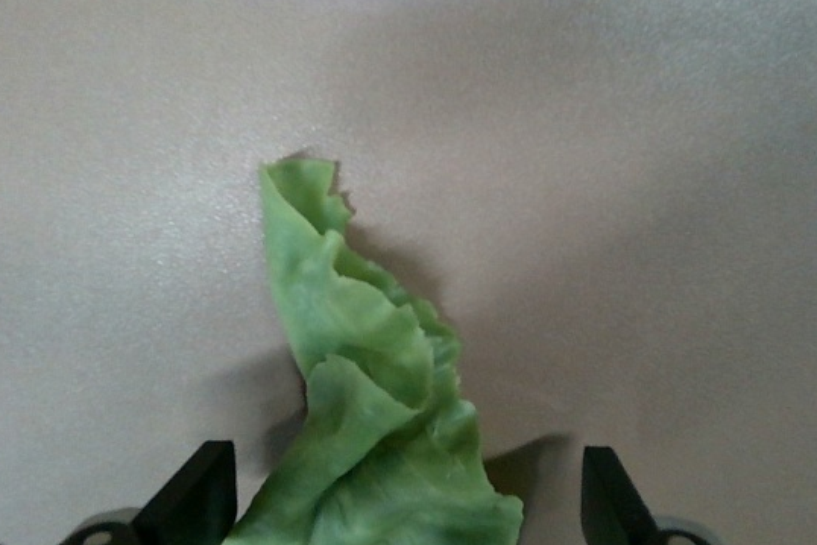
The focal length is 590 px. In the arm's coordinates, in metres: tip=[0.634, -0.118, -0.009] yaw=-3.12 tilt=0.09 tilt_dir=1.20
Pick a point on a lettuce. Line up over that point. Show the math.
Lettuce: at (378, 512)
Where the gripper would land: (409, 474)
Gap right in the picture ~ -0.005 m
Gap up in the picture ~ 0.001 m
Picture right, in the arm's axes = (cos(yaw), sin(yaw)) = (cos(-3.12), sin(-3.12)) = (-1.000, -0.022)
Picture up, in the arm's axes = (-sin(yaw), cos(yaw)) = (0.022, -1.000)
Move = gap right * picture right + gap up * picture up = -0.005 * (-1.000, -0.022) + 0.001 * (0.022, -1.000) = (0.005, -0.001) m
Target = tip + move = (0.634, -0.118) + (0.005, -0.001) = (0.639, -0.119) m
Distance to move = sqrt(0.005**2 + (-0.001)**2) = 0.005 m
Lined up before the move (within 0.02 m)? 0.005 < 0.02, so yes
